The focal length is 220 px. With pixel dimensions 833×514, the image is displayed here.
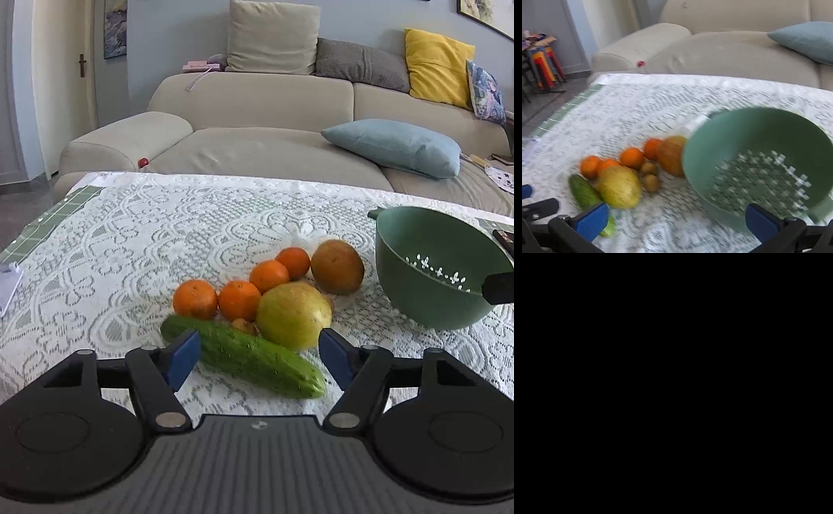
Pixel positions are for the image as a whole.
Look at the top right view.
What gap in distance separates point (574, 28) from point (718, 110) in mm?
2330

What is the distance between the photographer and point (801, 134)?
0.279 m

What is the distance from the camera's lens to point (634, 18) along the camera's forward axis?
2.879 m

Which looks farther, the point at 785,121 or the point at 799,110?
the point at 799,110

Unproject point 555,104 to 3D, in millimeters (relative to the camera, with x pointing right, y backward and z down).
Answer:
(-1320, -2094, -268)

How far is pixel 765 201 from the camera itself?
27.3 centimetres

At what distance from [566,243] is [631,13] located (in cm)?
331.6

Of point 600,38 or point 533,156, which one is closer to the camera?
point 533,156

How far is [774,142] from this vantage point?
32.0 centimetres

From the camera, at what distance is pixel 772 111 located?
1.004 ft

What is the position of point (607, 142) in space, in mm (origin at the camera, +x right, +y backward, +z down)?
(-159, -476, 34)

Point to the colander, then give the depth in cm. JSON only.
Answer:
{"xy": [761, 166], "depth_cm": 32.6}

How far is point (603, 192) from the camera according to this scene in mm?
292

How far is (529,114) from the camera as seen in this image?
2163 millimetres

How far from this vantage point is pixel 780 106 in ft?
1.491

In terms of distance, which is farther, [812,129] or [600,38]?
[600,38]

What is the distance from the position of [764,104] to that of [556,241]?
1.578 ft

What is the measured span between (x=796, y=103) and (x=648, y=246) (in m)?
0.431
